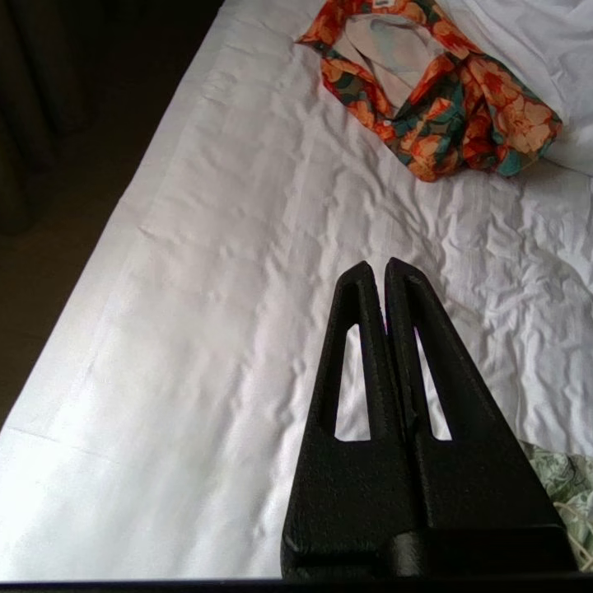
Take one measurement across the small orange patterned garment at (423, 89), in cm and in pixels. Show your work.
Actual size ≈ 20.0 cm
Endpoints: (379, 137), (468, 41)
Size in the image = sqrt((468 - 379)^2 + (137 - 41)^2) = 131 px
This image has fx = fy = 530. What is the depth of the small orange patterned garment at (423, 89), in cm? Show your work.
Distance from the camera = focal length * actual size / size in the image = 530 * 20.0 / 131 = 80.9 cm
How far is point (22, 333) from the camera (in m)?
1.222
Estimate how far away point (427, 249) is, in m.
0.801
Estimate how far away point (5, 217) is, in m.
1.259
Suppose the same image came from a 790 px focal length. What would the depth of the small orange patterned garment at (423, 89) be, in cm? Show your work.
Distance from the camera = focal length * actual size / size in the image = 790 * 20.0 / 131 = 120.6 cm
